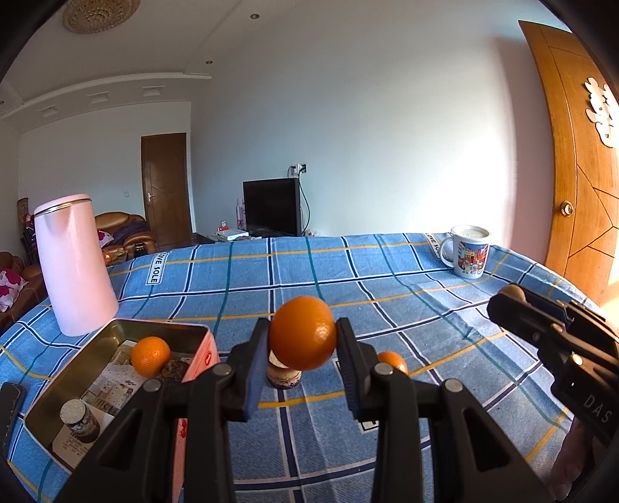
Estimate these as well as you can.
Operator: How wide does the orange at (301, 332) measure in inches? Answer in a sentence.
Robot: In reality, the orange at (301, 332) is 1.3 inches wide.
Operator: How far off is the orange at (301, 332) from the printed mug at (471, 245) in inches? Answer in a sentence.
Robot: The actual distance between the printed mug at (471, 245) and the orange at (301, 332) is close to 17.4 inches.
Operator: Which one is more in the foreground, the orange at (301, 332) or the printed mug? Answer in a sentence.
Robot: Out of the orange at (301, 332) and the printed mug, closest to the camera is the orange.
